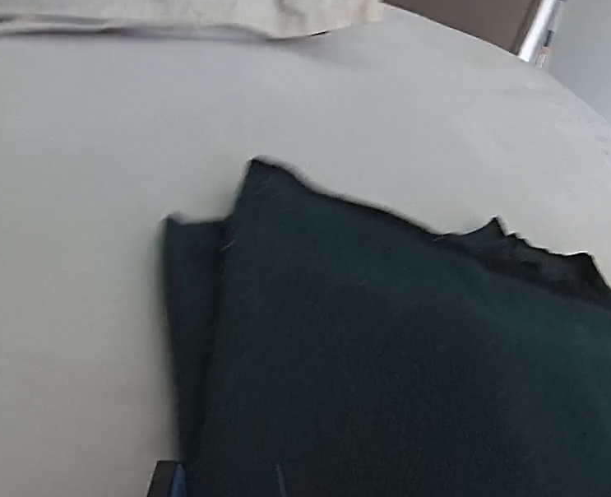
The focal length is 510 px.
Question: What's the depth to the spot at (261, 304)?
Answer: 0.210 metres

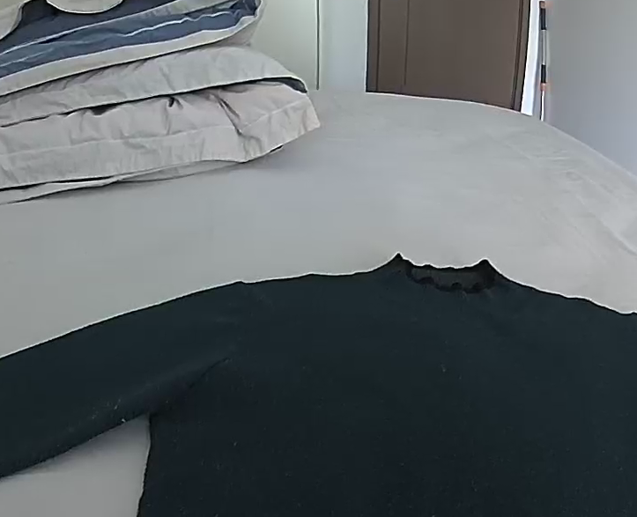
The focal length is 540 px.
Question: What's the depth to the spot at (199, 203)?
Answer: 0.699 metres

